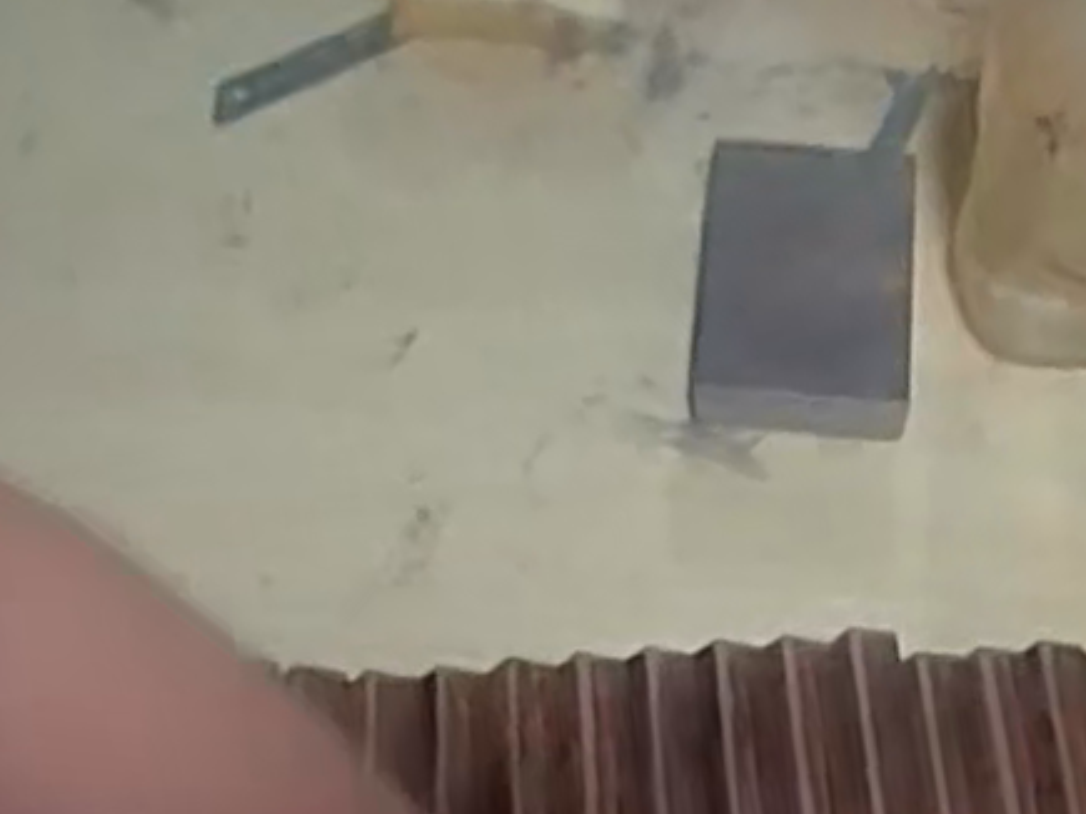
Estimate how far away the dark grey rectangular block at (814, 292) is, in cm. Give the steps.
Edges: (801, 145), (801, 435)
Actual size ≈ 9.7 cm
Apparent size = 435 - 145 = 290 px
Focal length ≈ 1770 px
Depth = focal length × actual size / apparent size = 1770 × 9.7 / 290 = 59.2 cm
